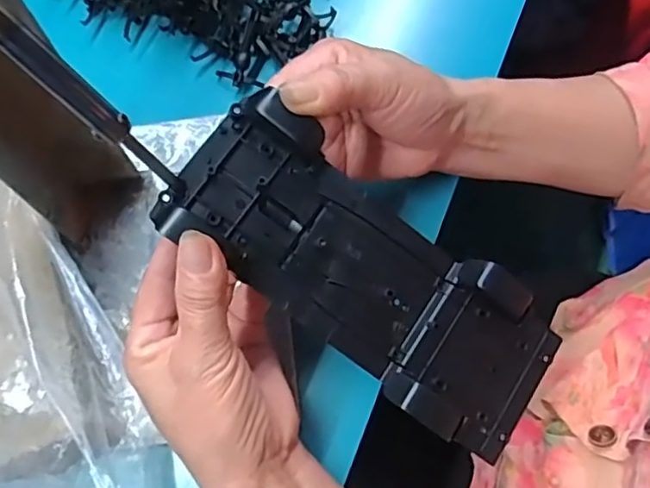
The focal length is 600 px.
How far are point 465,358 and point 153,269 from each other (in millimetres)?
150

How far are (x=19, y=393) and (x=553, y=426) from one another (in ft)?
0.961

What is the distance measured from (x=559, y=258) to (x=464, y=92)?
2.659ft

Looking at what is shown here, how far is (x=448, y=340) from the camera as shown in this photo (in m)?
0.284

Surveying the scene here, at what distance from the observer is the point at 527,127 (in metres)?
0.335

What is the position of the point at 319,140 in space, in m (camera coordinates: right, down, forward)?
(-0.003, -0.047, 0.271)

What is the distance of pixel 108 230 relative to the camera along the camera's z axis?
360 mm

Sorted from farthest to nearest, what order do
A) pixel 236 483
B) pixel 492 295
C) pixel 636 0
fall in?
pixel 636 0 → pixel 492 295 → pixel 236 483

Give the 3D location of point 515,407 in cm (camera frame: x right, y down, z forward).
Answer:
(9.1, 7.8, 28.9)

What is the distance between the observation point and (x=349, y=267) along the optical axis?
0.920ft

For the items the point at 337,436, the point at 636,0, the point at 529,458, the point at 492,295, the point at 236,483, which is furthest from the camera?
the point at 636,0

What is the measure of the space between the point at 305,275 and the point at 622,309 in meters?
0.242

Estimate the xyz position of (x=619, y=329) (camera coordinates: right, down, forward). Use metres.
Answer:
(0.187, 0.055, 0.384)

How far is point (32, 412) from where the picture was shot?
0.291m

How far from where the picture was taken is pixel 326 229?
0.279 metres

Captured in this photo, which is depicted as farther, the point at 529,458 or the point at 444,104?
the point at 529,458

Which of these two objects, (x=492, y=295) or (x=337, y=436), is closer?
(x=492, y=295)

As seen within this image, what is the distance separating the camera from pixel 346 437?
1.049 ft

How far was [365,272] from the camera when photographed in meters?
0.282

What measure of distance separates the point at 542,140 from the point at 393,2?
165 millimetres

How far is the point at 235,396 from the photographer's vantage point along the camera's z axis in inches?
9.88

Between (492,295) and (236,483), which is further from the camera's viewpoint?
(492,295)

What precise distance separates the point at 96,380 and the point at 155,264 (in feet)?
0.275
